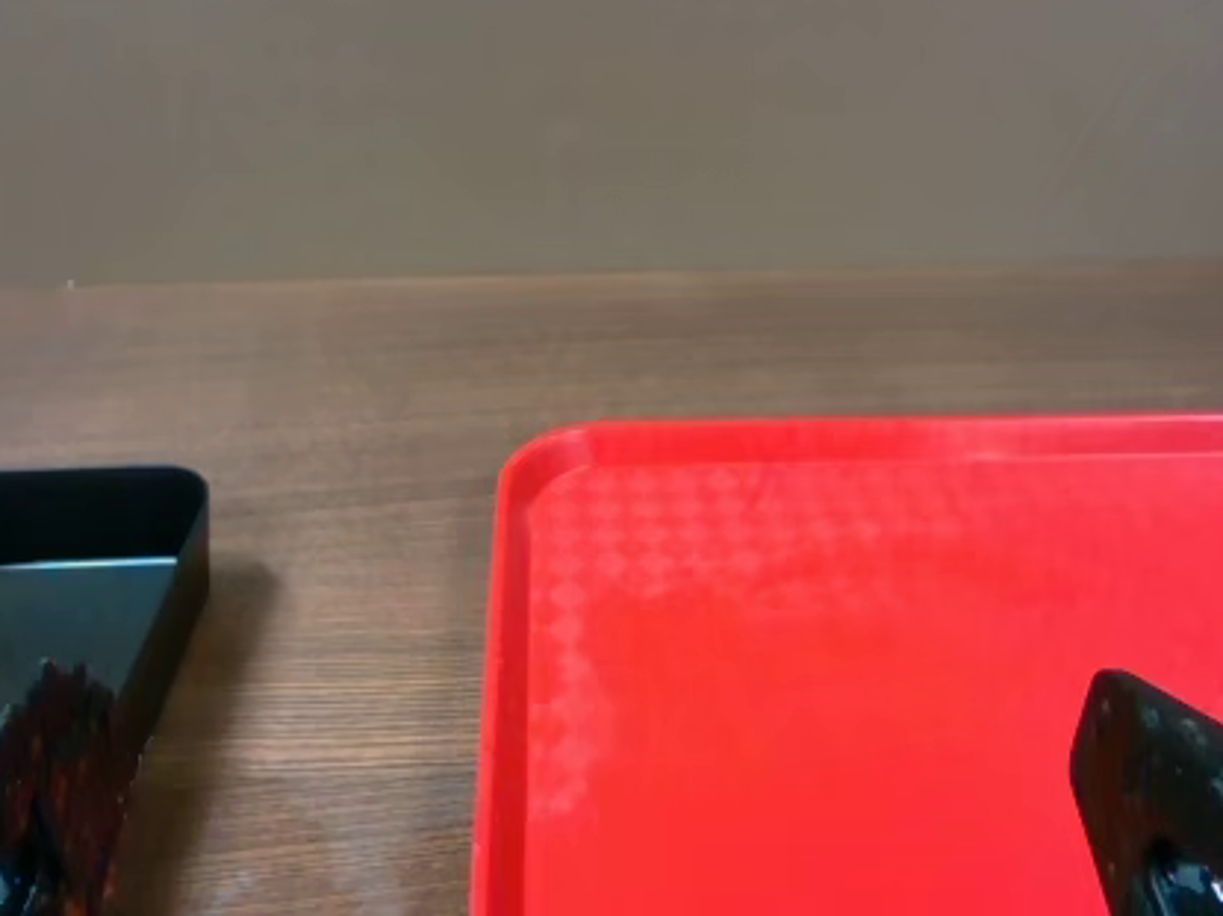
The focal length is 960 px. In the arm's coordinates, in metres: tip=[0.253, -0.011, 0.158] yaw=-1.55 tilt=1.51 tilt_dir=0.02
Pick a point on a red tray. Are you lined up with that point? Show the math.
Red tray: at (817, 605)
Going straight down, the gripper lands: below the image
Error right in the image ≈ 0.084 m
Error up in the image ≈ 0.204 m
Image right, in the arm's axes = (cos(yaw), sin(yaw)) = (cos(-1.55), sin(-1.55)) = (0.021, -1.000)
Image up, in the arm's axes = (-sin(yaw), cos(yaw)) = (1.000, 0.021)
Move = error right × image right + error up × image up = 0.084 × (0.021, -1.000) + 0.204 × (1.000, 0.021) = (0.206, -0.080) m
Target = tip + move = (0.253, -0.011) + (0.206, -0.080) = (0.459, -0.091) m
Length of the move = √(0.206² + (-0.080)²) = 0.221 m
Lined up (within 0.02 m)? 0.221 ≥ 0.02, so no
